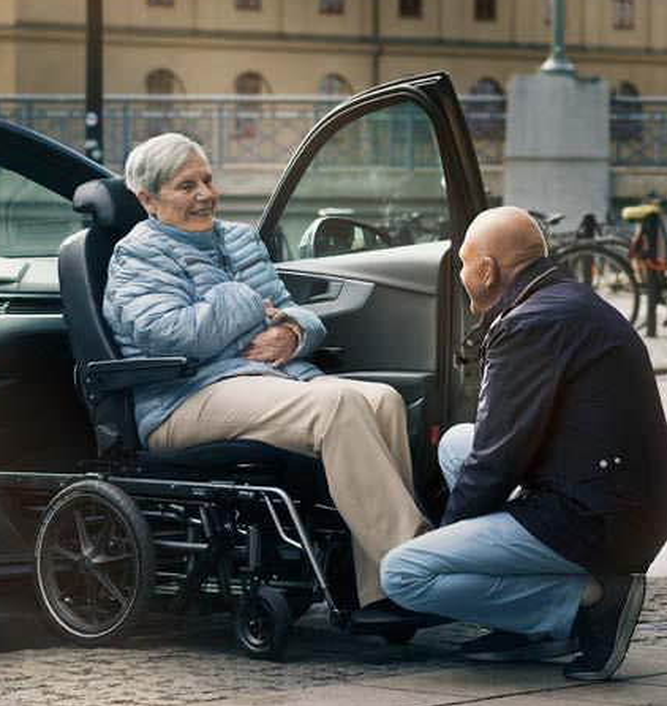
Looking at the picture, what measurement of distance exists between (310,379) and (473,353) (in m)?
0.48

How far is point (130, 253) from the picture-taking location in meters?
7.17

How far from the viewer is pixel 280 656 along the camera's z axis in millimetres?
6874

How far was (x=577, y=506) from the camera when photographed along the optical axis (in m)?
6.49

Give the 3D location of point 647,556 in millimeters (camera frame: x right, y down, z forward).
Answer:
(819, 532, 6521)

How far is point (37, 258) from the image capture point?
813 cm

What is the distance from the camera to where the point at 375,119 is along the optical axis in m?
8.92

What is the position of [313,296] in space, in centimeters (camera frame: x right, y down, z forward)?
(-6, -18, 784)

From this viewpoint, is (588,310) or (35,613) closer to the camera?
(588,310)

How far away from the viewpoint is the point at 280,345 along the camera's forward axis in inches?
287

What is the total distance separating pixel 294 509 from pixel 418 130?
1.53m

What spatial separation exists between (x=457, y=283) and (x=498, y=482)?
2.98ft

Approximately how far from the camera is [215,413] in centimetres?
705

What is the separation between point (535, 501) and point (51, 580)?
4.93 ft

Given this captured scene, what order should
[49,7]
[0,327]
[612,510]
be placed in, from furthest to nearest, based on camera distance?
[49,7] → [0,327] → [612,510]

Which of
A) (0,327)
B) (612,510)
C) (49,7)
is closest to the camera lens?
(612,510)

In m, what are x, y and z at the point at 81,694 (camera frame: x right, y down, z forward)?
(-0.64, 0.87, 6.36)

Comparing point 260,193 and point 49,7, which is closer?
point 260,193

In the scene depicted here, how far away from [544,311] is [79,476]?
1556 mm

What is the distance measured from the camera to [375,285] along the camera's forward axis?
758cm

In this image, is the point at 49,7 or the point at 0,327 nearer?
the point at 0,327

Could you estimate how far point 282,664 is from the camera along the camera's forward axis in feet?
22.6

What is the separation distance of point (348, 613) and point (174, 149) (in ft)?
4.67
